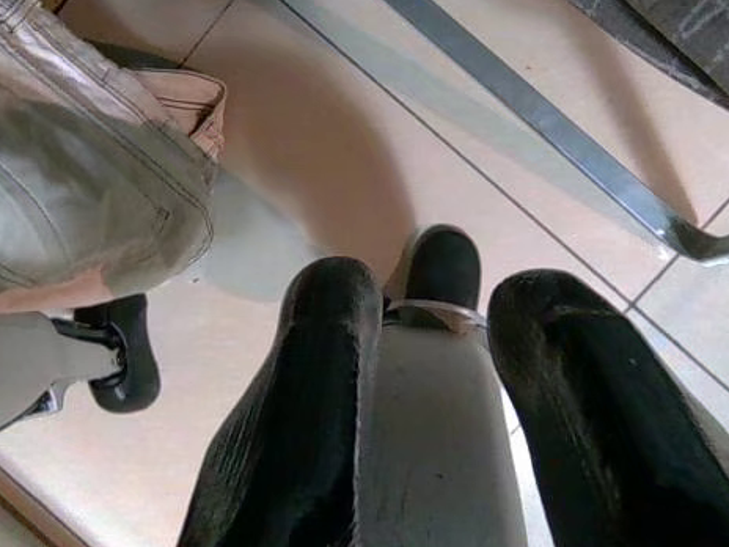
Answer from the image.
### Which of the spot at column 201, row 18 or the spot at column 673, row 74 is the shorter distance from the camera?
the spot at column 673, row 74

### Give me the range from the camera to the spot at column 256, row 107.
63.8 cm

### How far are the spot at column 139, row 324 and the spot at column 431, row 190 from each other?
31.9 cm

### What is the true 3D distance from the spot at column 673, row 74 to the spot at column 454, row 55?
38.3 cm

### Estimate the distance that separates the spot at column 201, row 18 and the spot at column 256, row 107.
10.6 cm

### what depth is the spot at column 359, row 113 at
62.3 cm

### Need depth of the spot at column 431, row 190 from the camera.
62.3 cm

